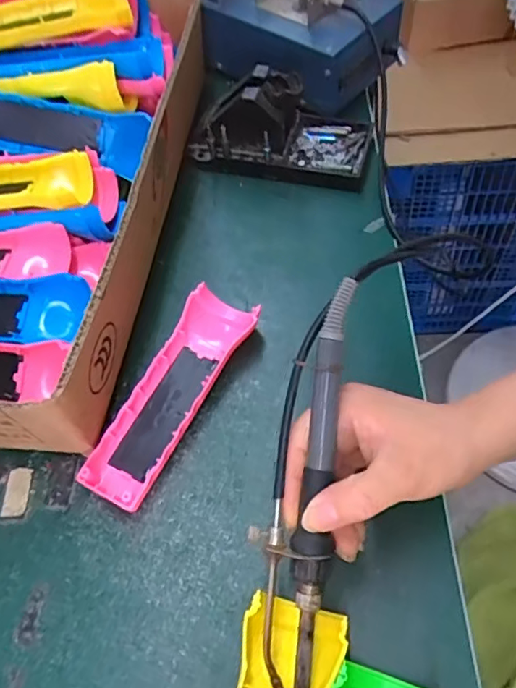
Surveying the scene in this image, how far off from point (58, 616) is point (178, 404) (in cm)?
13.6

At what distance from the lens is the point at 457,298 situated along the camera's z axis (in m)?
1.124

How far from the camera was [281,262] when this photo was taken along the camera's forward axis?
43.1 cm

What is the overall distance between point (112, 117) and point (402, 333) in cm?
27.5

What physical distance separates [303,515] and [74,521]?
0.157m

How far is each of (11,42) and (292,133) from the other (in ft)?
0.791

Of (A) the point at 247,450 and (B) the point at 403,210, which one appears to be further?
(B) the point at 403,210

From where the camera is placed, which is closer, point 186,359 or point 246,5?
point 186,359

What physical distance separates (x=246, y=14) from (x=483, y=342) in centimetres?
91.7

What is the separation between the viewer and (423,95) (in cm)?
93.4

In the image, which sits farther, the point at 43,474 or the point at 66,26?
the point at 66,26

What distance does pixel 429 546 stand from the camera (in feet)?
1.004

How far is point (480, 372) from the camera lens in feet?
4.067

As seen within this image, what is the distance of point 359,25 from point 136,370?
35.6 centimetres

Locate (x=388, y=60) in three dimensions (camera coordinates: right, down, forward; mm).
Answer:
(126, -275, 512)

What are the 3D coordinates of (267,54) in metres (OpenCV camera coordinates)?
(0.009, -0.276, 0.507)

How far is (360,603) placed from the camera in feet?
0.983

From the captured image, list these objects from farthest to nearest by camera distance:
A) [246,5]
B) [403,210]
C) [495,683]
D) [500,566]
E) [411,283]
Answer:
[411,283] > [403,210] > [246,5] > [500,566] > [495,683]

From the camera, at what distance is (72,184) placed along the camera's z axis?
41.1 cm

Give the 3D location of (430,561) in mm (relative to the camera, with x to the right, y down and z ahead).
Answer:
(96, 121, 303)

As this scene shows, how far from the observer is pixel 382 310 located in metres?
0.388

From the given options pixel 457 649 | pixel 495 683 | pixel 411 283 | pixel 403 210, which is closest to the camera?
pixel 457 649

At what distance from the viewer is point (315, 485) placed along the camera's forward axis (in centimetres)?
26.0
